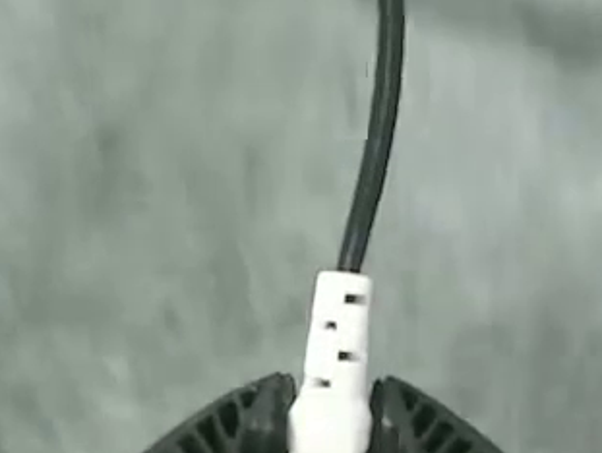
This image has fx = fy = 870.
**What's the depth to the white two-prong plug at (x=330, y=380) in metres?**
Around 0.126 metres

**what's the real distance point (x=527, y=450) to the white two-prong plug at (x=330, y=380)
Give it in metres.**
Around 0.075 metres

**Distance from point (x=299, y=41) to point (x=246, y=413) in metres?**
Around 0.113 metres

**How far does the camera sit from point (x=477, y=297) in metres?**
Around 0.189 metres

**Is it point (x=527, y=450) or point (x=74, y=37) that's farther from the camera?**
Point (x=74, y=37)

